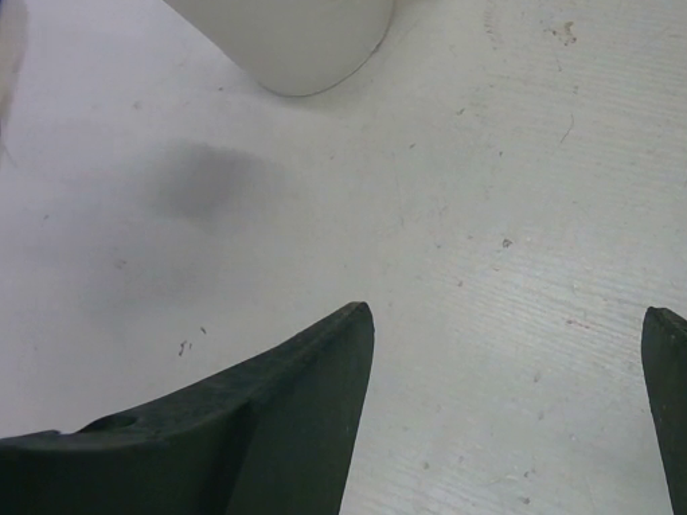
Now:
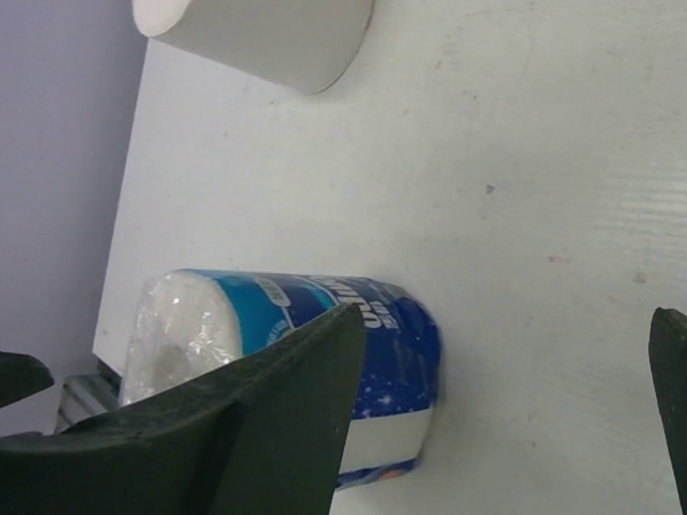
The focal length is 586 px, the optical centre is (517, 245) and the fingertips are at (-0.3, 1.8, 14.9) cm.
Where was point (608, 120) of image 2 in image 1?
[642, 209]
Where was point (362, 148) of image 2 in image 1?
[347, 168]
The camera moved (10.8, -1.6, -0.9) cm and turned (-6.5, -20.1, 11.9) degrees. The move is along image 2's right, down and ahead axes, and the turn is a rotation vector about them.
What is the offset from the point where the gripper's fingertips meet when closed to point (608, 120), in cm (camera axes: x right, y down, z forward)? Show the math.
Match in image 1: (642, 209)
Lens distortion: small
Without the rotation = (642, 209) rotated by (6.5, 20.1, -11.9) degrees = (868, 77)
Shift in x = 868 − 608 = 260 px
Pixels from centre = 868 − 517 = 351 px
Depth = (focal length × move right − pixels from centre × move ahead) ÷ shift = (586 × 10.8 − 351 × (-0.9)) ÷ 260 = (6328.8 − (-315.9)) ÷ 260 = 6644.7 ÷ 260 = 25.6 cm
Right of the camera = (x − centre x) × depth ÷ focal length = (608 − 517) × 25.6 ÷ 586 = 4.0 cm
Down from the camera = (y − centre y) × depth ÷ focal length = (120 − 245) × 25.6 ÷ 586 = -5.5 cm
Offset = (right, down, depth) − fingertips = (4.0, -5.5, 25.6) − (-0.3, 1.8, 14.9) = (4.3, -7.3, 10.7) cm
Between the fingers? no
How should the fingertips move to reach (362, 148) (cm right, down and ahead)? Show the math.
Match in image 1: (347, 168)
Lens distortion: small
Without the rotation = (347, 168) rotated by (6.5, 20.1, -11.9) degrees = (536, 119)
Shift in x = 536 − 362 = 174 px
Pixels from centre = 536 − 517 = 19 px
Depth = (focal length × move right − pixels from centre × move ahead) ÷ shift = (586 × 10.8 − 19 × (-0.9)) ÷ 174 = (6328.8 − (-17.1)) ÷ 174 = 6345.9 ÷ 174 = 36.5 cm
Right of the camera = (x − centre x) × depth ÷ focal length = (362 − 517) × 36.5 ÷ 586 = -9.7 cm
Down from the camera = (y − centre y) × depth ÷ focal length = (148 − 245) × 36.5 ÷ 586 = -6.0 cm
Offset = (right, down, depth) − fingertips = (-9.7, -6.0, 36.5) − (-0.3, 1.8, 14.9) = (-9.4, -7.8, 21.6) cm
Between the fingers? no
